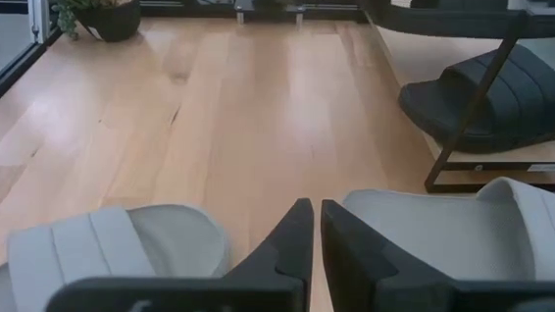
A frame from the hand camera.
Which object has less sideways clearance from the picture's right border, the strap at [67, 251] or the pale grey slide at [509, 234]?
The pale grey slide.
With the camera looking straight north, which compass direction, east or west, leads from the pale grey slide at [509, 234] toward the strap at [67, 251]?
West.
